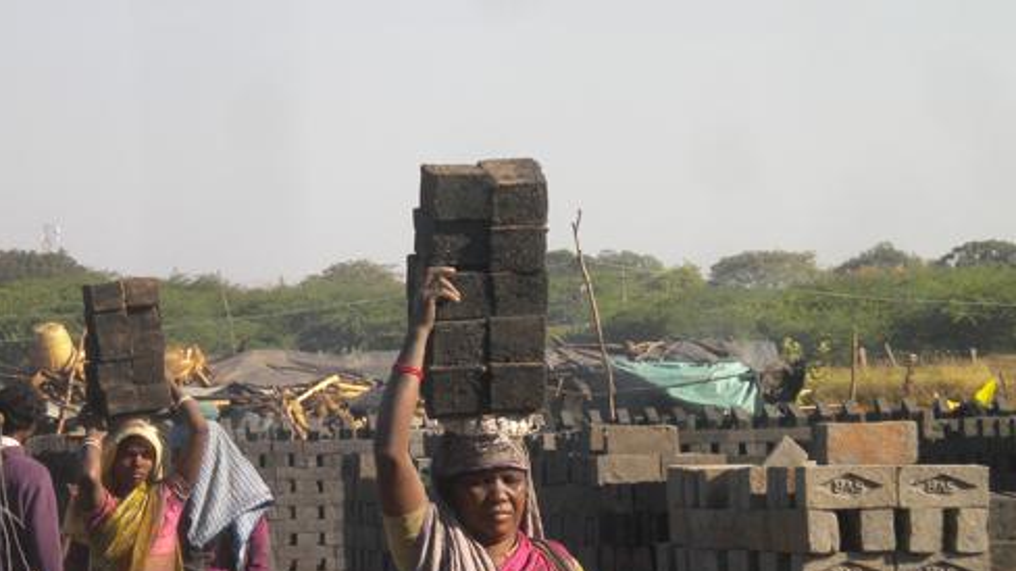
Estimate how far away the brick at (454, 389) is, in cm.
542.6
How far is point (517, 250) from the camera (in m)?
5.668
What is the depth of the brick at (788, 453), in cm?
820.3
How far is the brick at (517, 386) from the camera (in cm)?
555.5
